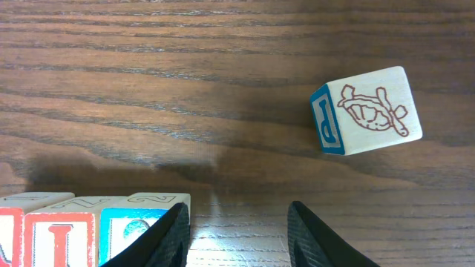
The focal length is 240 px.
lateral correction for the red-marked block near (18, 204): left
